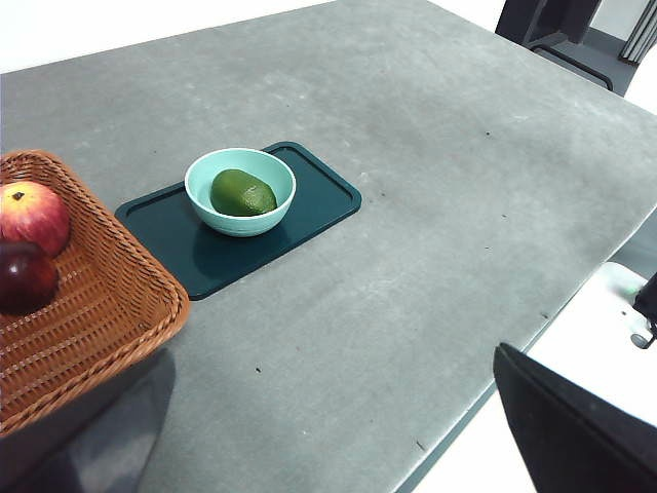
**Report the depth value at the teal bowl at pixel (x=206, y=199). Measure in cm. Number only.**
53.7

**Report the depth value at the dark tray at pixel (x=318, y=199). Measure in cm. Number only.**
60.1

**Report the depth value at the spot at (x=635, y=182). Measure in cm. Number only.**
73.0

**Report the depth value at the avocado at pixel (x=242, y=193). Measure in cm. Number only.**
51.9

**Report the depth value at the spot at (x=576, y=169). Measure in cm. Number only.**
73.2

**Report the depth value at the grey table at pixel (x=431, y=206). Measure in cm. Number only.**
62.5

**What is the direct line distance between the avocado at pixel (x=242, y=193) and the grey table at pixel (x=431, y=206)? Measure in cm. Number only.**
25.5

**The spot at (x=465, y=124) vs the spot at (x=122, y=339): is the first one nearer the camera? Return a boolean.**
False

